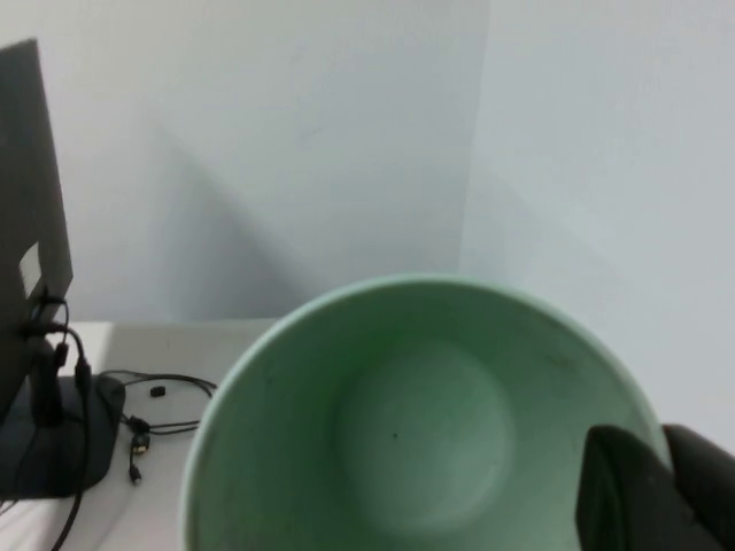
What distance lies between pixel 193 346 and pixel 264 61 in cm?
37.4

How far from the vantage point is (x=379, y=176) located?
36.30 inches

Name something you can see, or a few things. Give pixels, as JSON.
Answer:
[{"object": "pale mint-green cup", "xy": [419, 431]}]

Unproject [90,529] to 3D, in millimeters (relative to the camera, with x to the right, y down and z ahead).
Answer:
(-240, 222, 627)

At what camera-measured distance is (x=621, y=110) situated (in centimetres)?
58.9

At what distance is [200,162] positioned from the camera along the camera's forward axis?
35.11 inches

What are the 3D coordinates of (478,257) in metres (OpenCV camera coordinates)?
(0.162, -0.034, 0.933)

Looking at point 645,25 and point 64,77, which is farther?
point 64,77

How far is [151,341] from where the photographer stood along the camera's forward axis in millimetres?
921

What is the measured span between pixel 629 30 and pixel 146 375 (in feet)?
2.08

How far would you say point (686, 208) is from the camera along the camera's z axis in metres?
0.53

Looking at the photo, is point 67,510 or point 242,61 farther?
point 242,61

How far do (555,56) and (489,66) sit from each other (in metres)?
0.16

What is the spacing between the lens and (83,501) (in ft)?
2.16

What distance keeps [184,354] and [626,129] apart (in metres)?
0.59

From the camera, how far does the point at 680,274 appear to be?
540mm

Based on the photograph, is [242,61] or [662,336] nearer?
[662,336]

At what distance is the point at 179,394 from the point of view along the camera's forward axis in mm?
815
